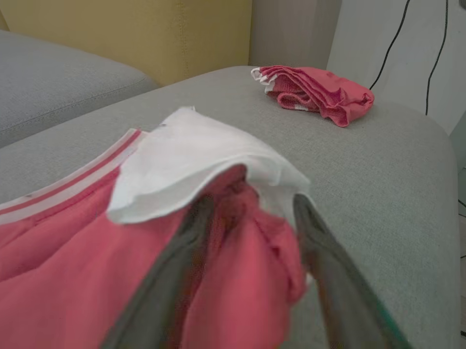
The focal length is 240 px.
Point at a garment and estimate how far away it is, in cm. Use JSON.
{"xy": [307, 88], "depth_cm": 32.1}
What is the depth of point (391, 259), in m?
0.18
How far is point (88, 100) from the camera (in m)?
0.46
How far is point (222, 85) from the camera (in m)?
0.42
